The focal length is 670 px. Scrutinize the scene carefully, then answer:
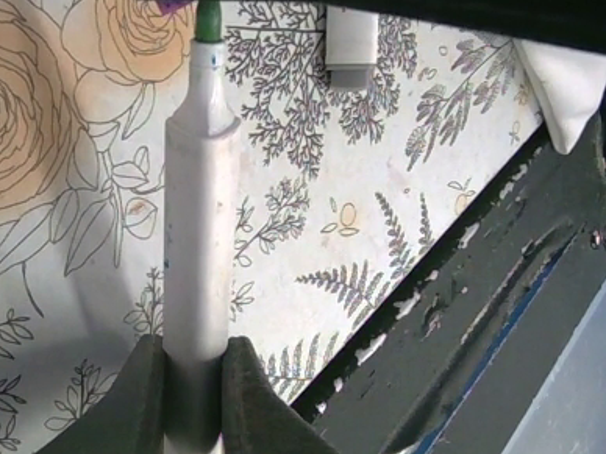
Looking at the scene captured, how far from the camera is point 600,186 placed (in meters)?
0.385

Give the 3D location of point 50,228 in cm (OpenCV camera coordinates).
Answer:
(-4.9, 0.0, 12.6)

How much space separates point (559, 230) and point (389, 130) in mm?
163

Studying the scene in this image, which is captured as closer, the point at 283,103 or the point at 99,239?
the point at 99,239

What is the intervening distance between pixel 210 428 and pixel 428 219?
13.8 cm

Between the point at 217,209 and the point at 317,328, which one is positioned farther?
the point at 317,328

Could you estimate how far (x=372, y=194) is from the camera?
0.705 feet

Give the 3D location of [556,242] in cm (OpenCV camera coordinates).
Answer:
(12.1, 0.8, 34.6)

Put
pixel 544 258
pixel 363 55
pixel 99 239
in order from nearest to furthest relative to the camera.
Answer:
pixel 99 239
pixel 363 55
pixel 544 258

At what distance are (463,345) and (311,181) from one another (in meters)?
0.125

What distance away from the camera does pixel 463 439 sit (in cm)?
28.8

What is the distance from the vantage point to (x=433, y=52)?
0.233 meters

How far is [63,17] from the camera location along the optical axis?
0.404 ft

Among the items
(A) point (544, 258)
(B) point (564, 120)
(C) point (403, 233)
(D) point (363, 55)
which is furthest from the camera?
(A) point (544, 258)

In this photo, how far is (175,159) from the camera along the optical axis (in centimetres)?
10.8

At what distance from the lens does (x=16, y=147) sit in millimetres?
118

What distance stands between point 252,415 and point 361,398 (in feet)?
0.449

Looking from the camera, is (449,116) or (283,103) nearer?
(283,103)

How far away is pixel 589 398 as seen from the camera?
0.430 m

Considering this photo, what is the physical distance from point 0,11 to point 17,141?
2.3 cm

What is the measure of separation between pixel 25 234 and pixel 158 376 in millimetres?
38

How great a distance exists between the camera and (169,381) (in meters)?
0.123

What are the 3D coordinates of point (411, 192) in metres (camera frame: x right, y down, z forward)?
(0.035, -0.011, 0.233)
